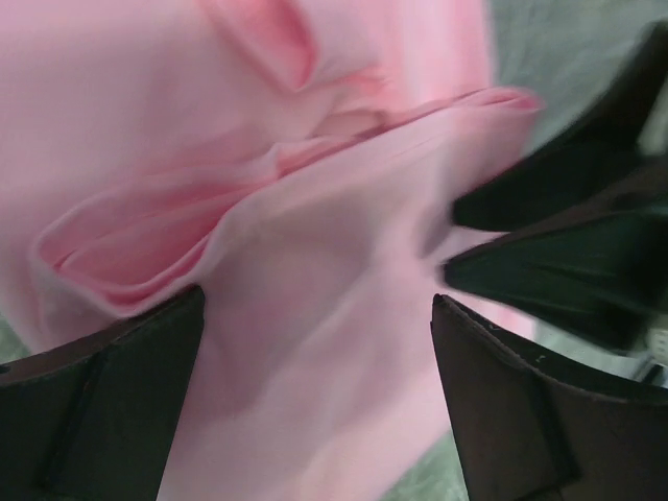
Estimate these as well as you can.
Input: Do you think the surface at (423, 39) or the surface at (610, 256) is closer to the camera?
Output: surface at (610, 256)
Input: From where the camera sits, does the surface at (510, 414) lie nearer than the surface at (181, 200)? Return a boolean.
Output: True
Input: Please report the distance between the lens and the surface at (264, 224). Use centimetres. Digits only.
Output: 15.7
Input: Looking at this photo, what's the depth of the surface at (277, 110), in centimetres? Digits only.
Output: 15.7
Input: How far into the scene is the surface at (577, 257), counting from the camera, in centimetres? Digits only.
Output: 15.2
